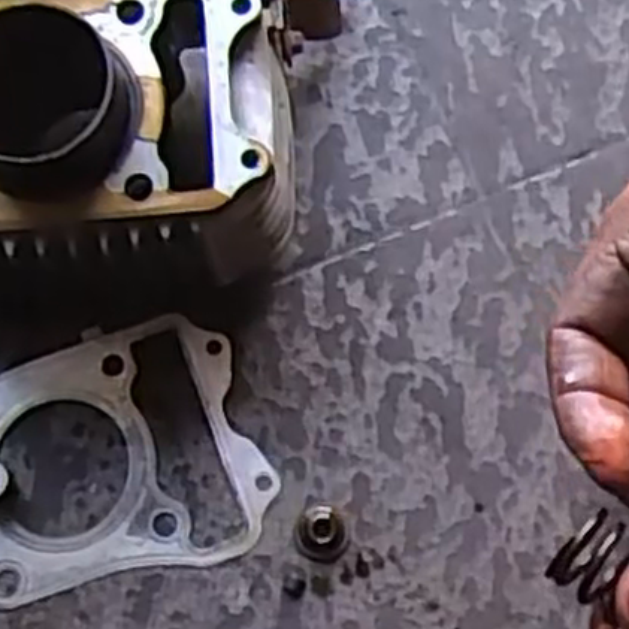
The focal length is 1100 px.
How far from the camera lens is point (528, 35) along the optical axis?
1.563 ft

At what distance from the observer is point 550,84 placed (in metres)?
0.470

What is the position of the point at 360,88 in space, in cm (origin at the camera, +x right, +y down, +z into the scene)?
(2.0, -9.6, 46.9)

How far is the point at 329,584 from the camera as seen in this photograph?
0.414 metres

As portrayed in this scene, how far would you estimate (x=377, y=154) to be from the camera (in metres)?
0.461

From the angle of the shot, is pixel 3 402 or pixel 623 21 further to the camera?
pixel 623 21

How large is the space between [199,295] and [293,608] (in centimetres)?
12.8

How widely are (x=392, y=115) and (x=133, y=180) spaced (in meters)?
0.131

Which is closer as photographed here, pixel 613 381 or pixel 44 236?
pixel 613 381

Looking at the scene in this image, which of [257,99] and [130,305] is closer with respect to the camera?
[257,99]

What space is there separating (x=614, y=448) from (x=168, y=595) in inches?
8.25

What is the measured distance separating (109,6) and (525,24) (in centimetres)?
18.5

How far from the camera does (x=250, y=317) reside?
0.443 m

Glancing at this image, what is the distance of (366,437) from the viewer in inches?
16.90

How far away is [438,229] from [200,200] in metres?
0.115

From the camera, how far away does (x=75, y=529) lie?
0.418 m

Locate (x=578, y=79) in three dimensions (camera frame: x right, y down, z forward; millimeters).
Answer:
(113, -100, 470)

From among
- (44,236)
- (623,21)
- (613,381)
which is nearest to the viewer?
(613,381)

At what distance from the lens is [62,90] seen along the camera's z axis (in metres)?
0.447

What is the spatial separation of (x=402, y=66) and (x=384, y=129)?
0.031 m

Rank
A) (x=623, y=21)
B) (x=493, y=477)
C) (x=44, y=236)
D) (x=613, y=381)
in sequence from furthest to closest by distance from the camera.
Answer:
(x=623, y=21) → (x=493, y=477) → (x=44, y=236) → (x=613, y=381)

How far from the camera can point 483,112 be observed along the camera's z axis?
46.7 centimetres

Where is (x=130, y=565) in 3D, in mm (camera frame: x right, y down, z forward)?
(-69, 95, 415)
